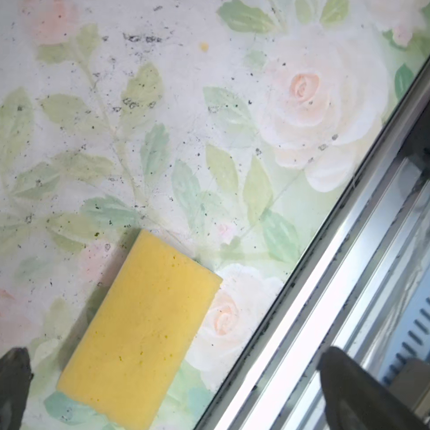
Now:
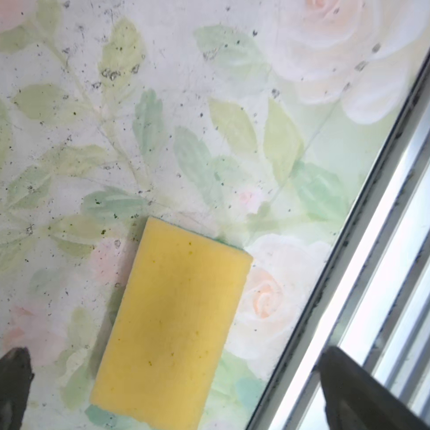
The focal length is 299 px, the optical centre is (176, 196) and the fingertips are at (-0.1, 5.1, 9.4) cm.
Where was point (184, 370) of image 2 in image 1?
[148, 369]
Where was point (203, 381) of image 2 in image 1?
[163, 381]
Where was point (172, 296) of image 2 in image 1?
[150, 301]
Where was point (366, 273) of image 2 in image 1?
[305, 311]
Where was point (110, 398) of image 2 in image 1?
[77, 386]
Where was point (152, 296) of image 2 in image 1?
[133, 298]
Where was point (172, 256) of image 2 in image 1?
[157, 266]
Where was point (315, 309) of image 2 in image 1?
[262, 336]
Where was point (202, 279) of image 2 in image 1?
[178, 290]
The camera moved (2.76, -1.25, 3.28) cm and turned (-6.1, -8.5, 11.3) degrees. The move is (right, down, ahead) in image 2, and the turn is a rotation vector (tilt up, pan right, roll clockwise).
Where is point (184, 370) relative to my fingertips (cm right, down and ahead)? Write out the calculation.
Match in image 1: (148, 369)
Lens distortion: small
Corrected for the turn = (148, 369) rotated by (6.1, 8.5, -11.3) degrees = (222, 327)
Parallax in y = 327 - 370 = -43 px
Pixels from centre = 327 - 196 = 131 px
Depth = (focal length * move down - pixels from centre * move ahead) / parallax = (299 * (-1.25) - 131 * 3.28) / (-43) = (-373.75 - 429.68) / (-43) = -803.43 / (-43) = 18.7 cm
Right of the camera: about 0.5 cm
Down from the camera: about 10.2 cm
Offset = (right, down, depth) - fingertips = (0.5, 10.2, 18.7) - (-0.1, 5.1, 9.4) = (0.6, 5.1, 9.3) cm
Between the fingers? no
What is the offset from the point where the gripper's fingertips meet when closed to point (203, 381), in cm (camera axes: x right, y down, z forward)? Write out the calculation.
Match in image 1: (163, 381)
Lens distortion: small
Corrected for the turn = (163, 381) rotated by (6.1, 8.5, -11.3) degrees = (239, 337)
Parallax in y = 337 - 381 = -44 px
Pixels from centre = 337 - 196 = 141 px
Depth = (focal length * move down - pixels from centre * move ahead) / parallax = (299 * (-1.25) - 141 * 3.28) / (-44) = (-373.75 - 462.48) / (-44) = -836.23 / (-44) = 19.0 cm
Right of the camera: about 1.7 cm
Down from the camera: about 11.0 cm
Offset = (right, down, depth) - fingertips = (1.7, 11.0, 19.0) - (-0.1, 5.1, 9.4) = (1.8, 5.9, 9.6) cm
Between the fingers? no
